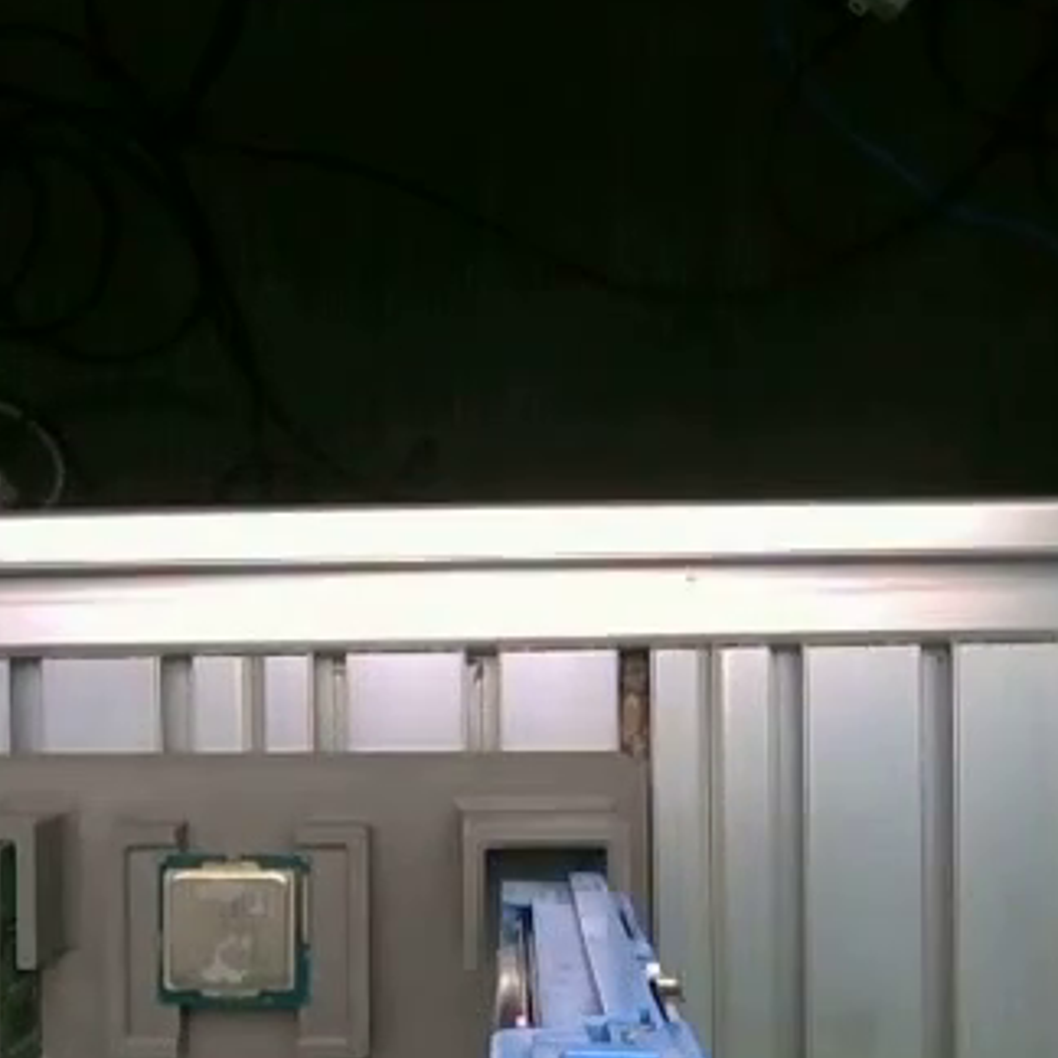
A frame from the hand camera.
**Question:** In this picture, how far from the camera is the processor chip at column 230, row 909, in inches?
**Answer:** 12.3 in.

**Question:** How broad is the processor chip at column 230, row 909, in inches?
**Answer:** 1.3 in.

